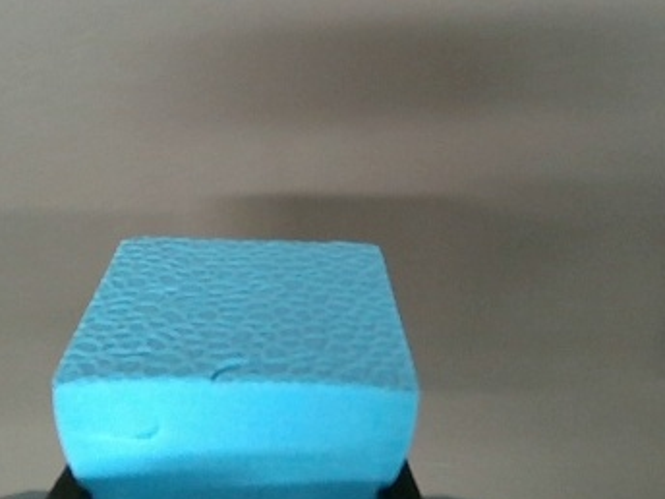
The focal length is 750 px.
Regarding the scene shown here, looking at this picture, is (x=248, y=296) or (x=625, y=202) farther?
(x=625, y=202)

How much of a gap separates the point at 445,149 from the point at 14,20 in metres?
0.140

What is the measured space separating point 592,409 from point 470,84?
133mm

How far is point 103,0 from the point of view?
0.709ft

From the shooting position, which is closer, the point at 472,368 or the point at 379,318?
the point at 379,318

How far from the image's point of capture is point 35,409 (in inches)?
10.75

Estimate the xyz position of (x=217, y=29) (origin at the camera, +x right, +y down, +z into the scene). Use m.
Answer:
(-0.035, -0.067, 0.222)

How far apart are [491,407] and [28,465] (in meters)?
0.175

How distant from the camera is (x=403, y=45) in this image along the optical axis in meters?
0.227

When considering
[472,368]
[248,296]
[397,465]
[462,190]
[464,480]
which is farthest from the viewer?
[464,480]

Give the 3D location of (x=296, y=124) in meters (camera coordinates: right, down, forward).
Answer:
(-0.012, -0.040, 0.235)

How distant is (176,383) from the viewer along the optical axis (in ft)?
0.392

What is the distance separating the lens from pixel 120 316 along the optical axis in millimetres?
138

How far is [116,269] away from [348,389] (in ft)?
0.202

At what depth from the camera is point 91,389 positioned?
0.119 m

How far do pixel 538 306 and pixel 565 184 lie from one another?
45 millimetres

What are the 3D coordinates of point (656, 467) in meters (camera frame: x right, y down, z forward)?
(0.124, 0.083, 0.299)

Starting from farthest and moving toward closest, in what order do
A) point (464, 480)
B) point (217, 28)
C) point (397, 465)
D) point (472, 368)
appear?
point (464, 480), point (472, 368), point (217, 28), point (397, 465)

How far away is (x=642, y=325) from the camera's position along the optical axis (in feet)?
0.894

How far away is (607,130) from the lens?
242 mm

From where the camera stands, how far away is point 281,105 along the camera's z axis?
23.2 cm

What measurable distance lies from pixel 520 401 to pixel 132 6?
0.193 m

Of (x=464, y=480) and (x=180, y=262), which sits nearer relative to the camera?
(x=180, y=262)
